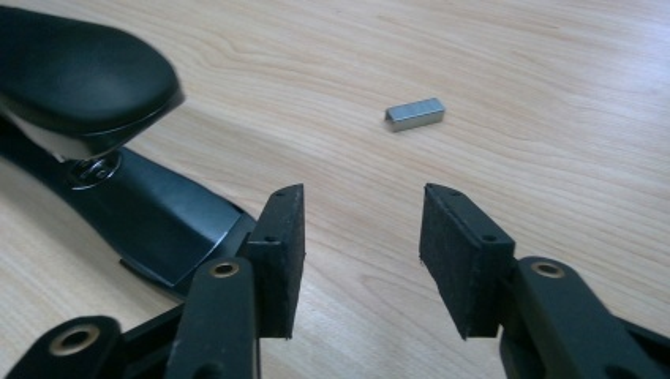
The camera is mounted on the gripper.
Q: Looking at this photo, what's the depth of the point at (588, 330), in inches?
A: 2.1 inches.
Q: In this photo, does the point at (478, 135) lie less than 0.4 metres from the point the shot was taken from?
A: Yes.
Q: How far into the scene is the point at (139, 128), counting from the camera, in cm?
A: 8.0 centimetres.
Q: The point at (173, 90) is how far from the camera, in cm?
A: 8.2 centimetres.
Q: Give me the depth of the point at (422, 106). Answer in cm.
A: 21.2 centimetres.
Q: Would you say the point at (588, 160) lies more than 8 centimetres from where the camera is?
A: Yes.
